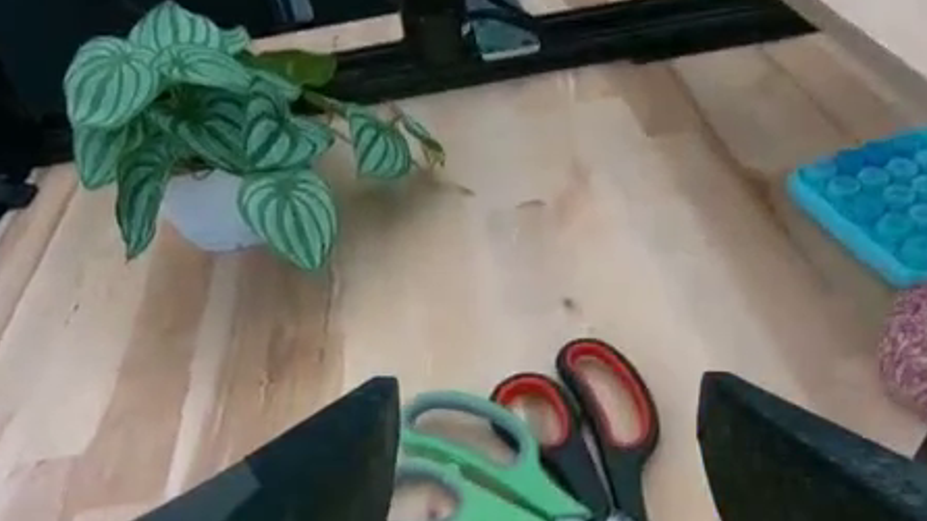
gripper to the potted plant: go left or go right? I'm going with left.
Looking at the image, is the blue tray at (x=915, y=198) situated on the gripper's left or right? right
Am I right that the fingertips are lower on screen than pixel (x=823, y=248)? Yes.
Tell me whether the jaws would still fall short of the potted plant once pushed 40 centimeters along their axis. no
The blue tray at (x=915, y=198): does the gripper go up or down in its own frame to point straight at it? Go down.
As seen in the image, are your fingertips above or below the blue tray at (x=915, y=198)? The fingertips appear below the blue tray at (x=915, y=198) in the image.
